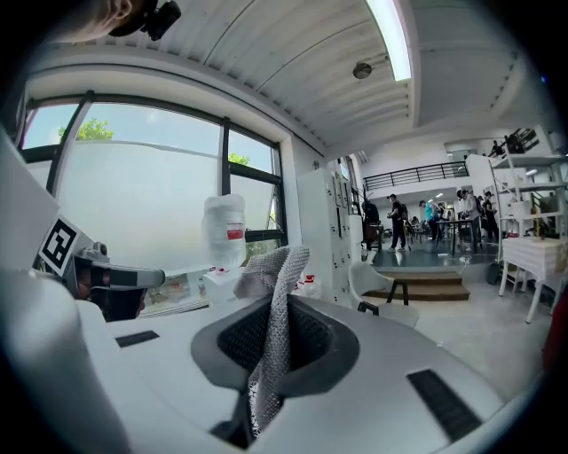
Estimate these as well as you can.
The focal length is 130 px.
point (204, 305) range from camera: 1.377 meters
